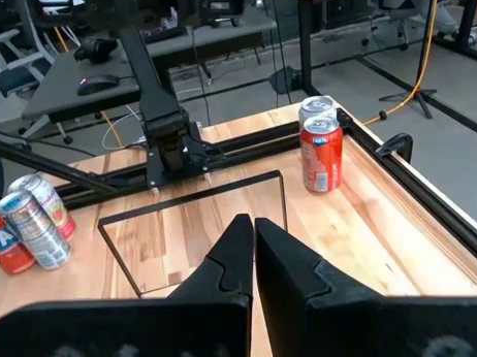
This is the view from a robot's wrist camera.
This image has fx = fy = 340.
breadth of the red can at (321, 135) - 62 millimetres
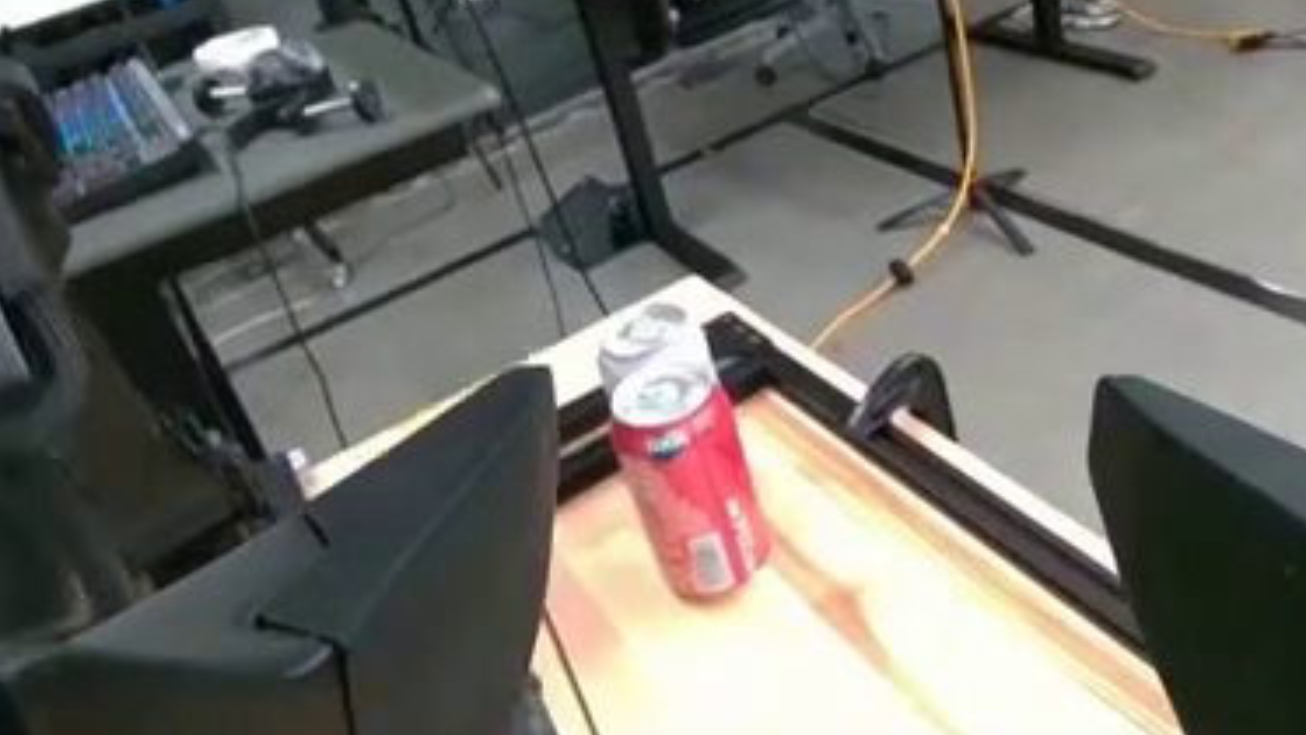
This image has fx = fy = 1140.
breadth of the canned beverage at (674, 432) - 59 millimetres
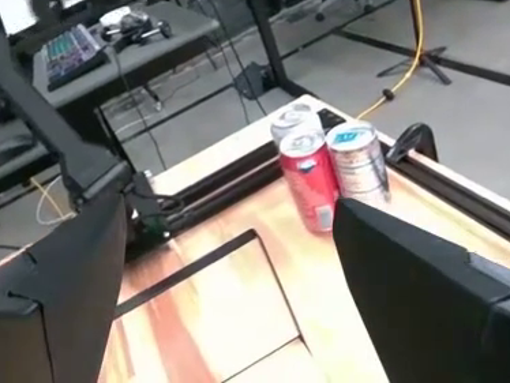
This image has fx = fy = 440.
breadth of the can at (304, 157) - 52 millimetres
